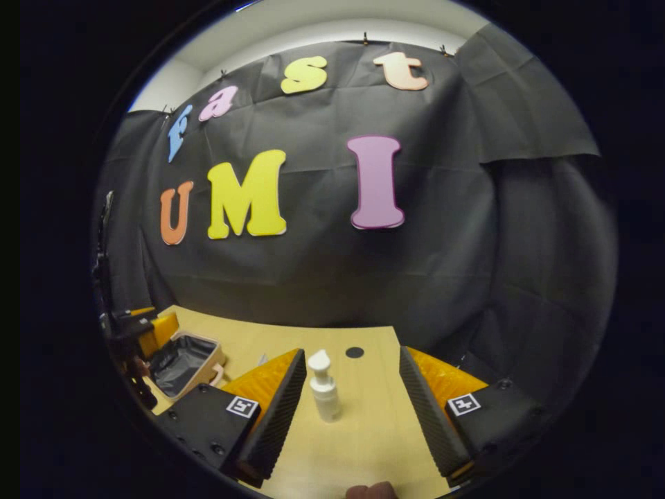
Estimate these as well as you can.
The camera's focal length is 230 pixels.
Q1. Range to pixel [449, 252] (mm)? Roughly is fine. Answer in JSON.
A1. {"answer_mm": 695}

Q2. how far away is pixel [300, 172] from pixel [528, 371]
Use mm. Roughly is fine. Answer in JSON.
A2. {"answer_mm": 1079}

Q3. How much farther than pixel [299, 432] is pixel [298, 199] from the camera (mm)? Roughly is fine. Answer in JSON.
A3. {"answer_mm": 412}

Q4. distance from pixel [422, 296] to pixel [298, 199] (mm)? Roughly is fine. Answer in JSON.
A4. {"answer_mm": 555}

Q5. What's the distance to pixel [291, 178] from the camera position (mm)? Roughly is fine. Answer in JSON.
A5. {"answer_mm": 712}

